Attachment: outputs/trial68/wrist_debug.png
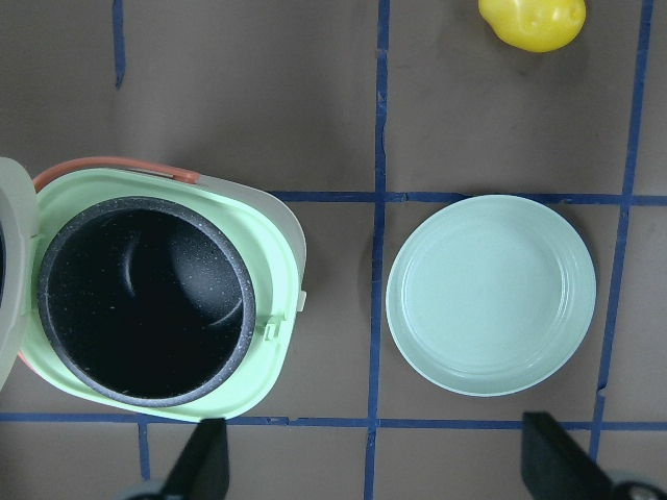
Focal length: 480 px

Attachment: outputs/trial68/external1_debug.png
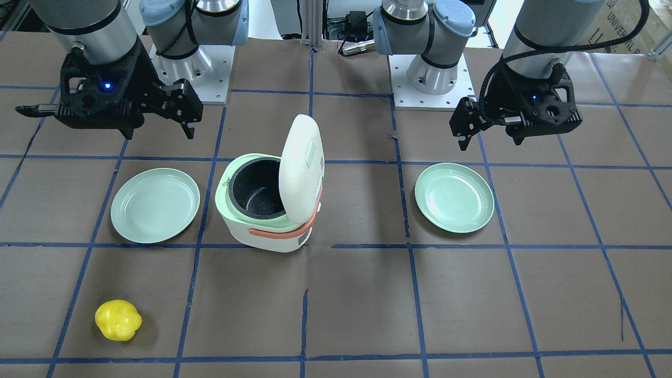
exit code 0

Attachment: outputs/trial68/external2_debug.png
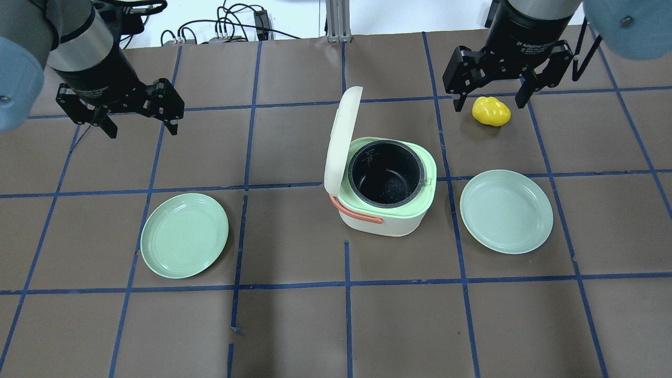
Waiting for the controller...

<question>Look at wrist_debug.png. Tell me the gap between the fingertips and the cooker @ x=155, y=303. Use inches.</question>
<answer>I'd put it at 12.0 in.</answer>
